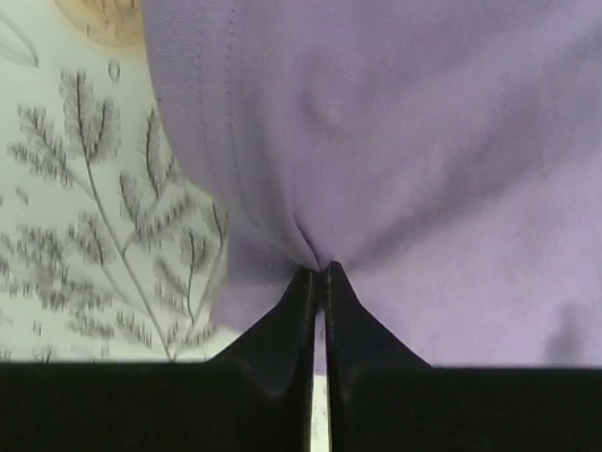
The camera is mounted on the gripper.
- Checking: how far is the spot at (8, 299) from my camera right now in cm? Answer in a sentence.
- It's about 17.7 centimeters away.
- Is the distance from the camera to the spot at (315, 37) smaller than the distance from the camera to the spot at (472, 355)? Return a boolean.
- true
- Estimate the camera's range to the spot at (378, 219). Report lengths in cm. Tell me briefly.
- Roughly 14.8 centimeters from the viewpoint.
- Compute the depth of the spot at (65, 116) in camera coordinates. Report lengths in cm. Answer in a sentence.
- It's 13.4 centimeters away.
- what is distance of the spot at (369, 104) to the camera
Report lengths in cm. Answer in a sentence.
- The spot at (369, 104) sits about 12.9 centimeters away.
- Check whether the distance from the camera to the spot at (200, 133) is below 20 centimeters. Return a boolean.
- true
